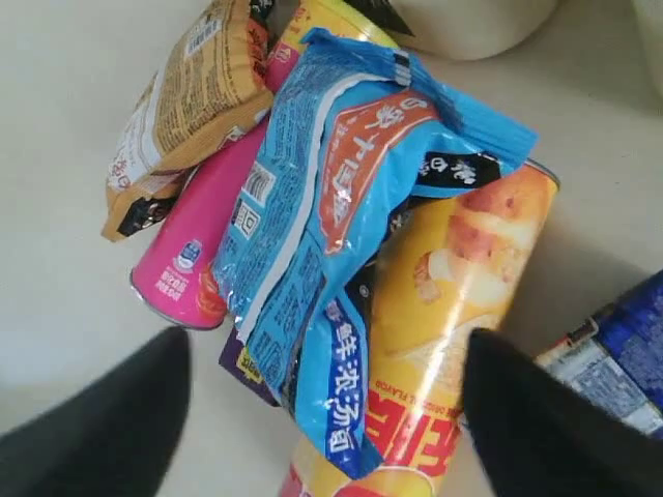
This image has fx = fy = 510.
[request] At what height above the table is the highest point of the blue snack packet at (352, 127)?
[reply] Its top is 13.0 cm up.
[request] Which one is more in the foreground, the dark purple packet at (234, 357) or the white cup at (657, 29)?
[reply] The white cup, I think.
